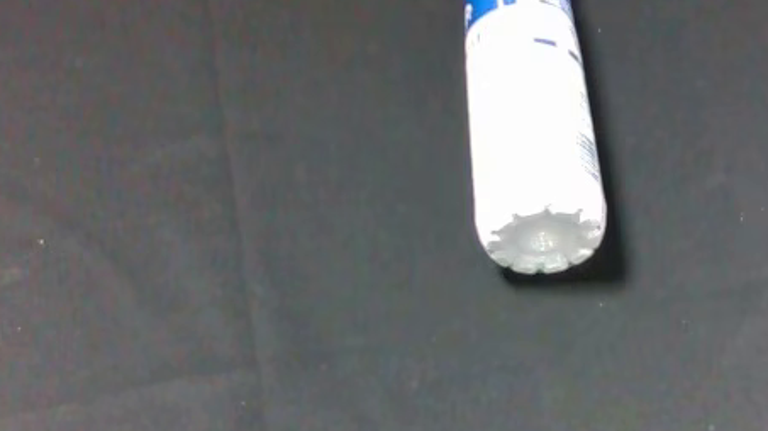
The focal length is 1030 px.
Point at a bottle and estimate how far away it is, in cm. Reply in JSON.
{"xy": [538, 185], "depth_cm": 37.8}
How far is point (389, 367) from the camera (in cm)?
39.3
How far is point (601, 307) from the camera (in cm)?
41.2
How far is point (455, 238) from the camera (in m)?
0.424
